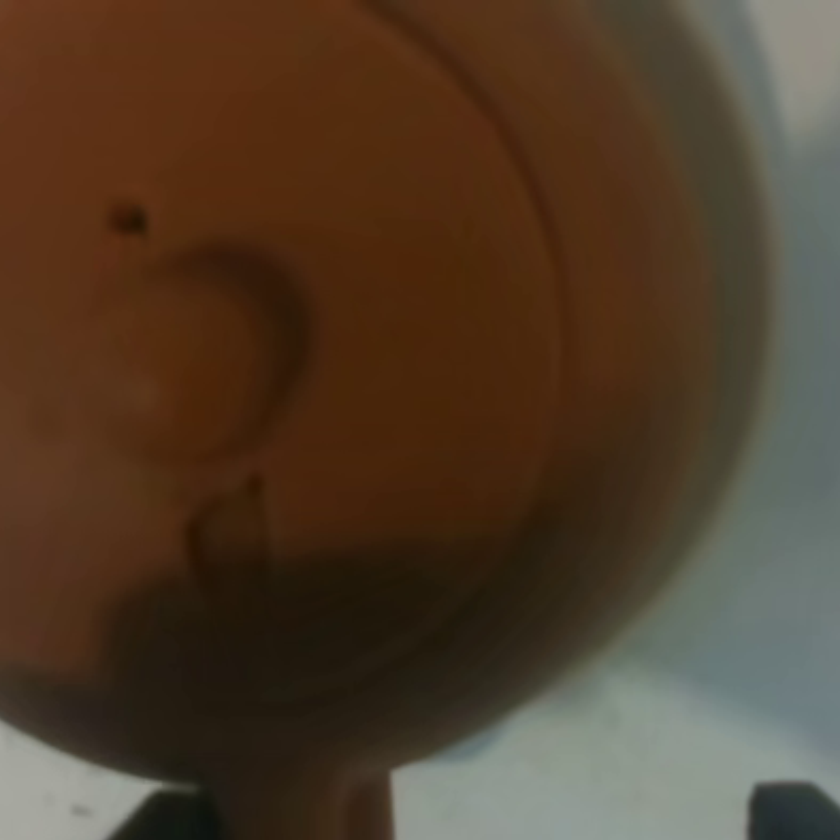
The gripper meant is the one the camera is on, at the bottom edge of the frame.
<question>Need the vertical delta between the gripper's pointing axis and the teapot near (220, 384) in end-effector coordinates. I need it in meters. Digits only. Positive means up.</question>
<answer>+0.046</answer>
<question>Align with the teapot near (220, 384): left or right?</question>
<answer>left</answer>
